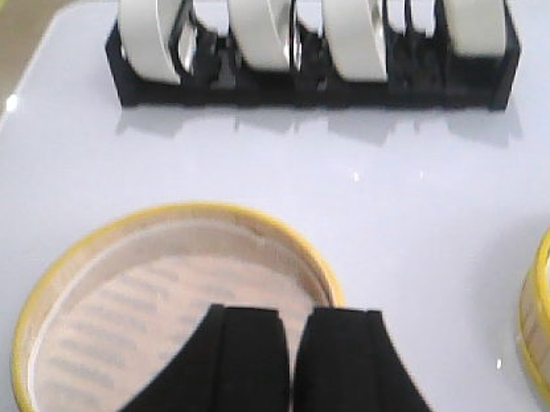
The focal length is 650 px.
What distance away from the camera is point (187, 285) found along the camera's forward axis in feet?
1.707

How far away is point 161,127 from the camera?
668mm

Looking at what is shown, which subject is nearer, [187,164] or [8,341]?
[8,341]

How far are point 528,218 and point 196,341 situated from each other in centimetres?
51.5

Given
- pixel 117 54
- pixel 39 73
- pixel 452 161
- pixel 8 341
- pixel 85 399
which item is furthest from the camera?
pixel 39 73

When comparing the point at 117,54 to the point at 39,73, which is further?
the point at 39,73

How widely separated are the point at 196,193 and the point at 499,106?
315 mm

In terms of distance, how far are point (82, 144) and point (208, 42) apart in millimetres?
181

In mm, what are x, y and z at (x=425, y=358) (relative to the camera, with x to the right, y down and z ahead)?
(111, 113, 479)

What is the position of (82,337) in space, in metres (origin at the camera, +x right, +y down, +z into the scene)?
(-0.148, 0.101, 0.506)

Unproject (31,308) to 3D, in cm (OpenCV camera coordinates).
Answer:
(-17.1, 7.2, 46.4)

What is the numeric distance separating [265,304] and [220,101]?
0.265m

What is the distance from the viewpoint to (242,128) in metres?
0.662

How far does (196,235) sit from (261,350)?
43.5cm

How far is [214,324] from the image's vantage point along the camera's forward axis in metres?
0.107

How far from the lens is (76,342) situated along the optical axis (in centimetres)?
50.2

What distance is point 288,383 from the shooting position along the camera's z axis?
3.73 inches

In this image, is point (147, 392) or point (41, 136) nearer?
point (147, 392)

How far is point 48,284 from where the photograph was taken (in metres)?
0.481

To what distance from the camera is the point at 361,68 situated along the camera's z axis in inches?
25.20

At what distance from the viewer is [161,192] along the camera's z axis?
2.003ft

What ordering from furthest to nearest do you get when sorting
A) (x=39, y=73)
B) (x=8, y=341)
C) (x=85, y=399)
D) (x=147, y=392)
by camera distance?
(x=39, y=73) → (x=8, y=341) → (x=85, y=399) → (x=147, y=392)
